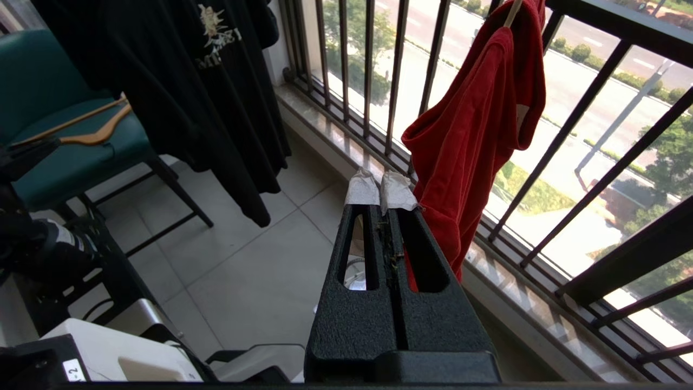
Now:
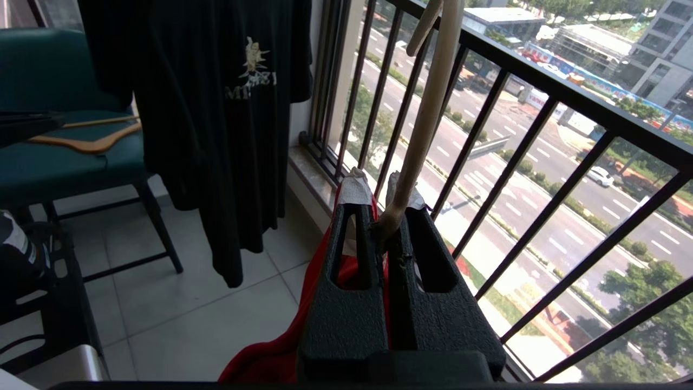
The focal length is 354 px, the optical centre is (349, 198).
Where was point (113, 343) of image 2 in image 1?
[175, 294]
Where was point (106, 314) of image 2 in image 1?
[162, 273]
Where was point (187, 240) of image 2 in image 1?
[209, 197]
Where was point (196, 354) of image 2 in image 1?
[245, 289]
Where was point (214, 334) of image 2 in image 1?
[255, 270]
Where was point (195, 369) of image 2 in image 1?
[248, 300]
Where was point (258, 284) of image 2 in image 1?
[282, 220]
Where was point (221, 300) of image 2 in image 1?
[253, 241]
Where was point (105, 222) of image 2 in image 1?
[135, 198]
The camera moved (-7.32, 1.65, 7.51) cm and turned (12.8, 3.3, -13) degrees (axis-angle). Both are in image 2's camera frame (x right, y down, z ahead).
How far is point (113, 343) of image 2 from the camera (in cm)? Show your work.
Same point in image 1: (175, 294)
Lens distortion: small
Without the rotation = (175, 294) rotated by (-12.8, -3.3, 13) degrees = (105, 339)
Shift in x = 105 - 113 = -8 px, too small to triangulate
Estimated depth: about 112.7 cm
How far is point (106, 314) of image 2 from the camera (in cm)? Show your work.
Same point in image 1: (162, 273)
Lens distortion: small
Without the rotation = (162, 273) rotated by (-12.8, -3.3, 13) degrees = (99, 312)
Shift in x = 99 - 106 = -7 px, too small to triangulate
Estimated depth: about 118.4 cm
